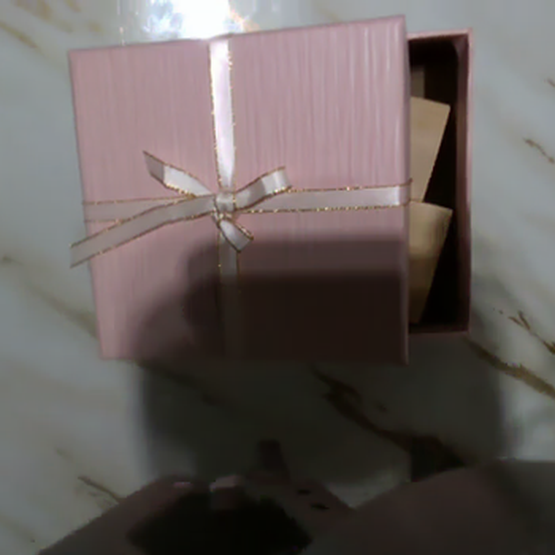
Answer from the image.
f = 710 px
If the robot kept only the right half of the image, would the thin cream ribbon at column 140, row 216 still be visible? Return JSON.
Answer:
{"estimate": "no"}
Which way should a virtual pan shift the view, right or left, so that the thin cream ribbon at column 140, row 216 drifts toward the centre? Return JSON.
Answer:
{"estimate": "left"}
